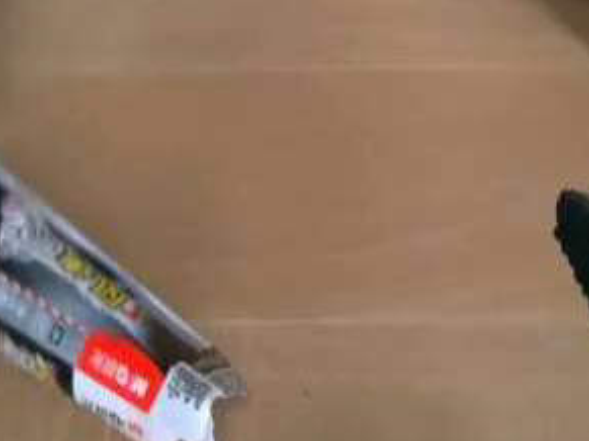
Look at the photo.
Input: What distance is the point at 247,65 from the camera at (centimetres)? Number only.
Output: 42.8
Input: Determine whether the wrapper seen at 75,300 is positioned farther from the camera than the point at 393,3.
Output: nope
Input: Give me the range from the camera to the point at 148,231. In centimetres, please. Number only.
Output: 36.5
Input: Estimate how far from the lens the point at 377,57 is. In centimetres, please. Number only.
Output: 44.4
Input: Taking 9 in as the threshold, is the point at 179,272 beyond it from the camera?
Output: yep
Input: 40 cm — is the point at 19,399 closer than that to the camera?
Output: yep
